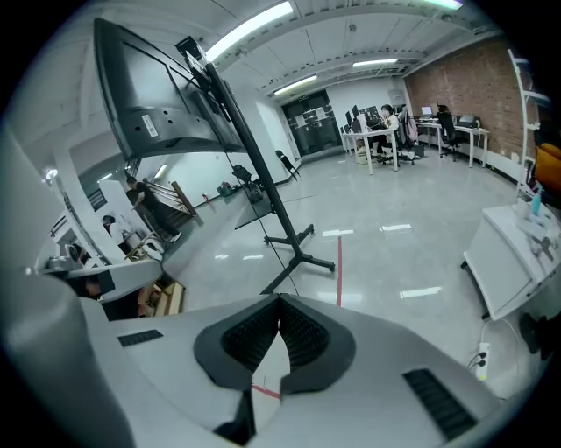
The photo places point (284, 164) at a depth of 330cm.
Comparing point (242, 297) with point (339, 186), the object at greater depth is point (339, 186).
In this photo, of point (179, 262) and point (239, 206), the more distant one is point (239, 206).
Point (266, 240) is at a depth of 149cm.
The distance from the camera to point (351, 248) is 104cm.
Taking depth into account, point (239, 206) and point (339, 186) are 239cm apart.
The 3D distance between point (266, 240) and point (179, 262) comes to 161cm.
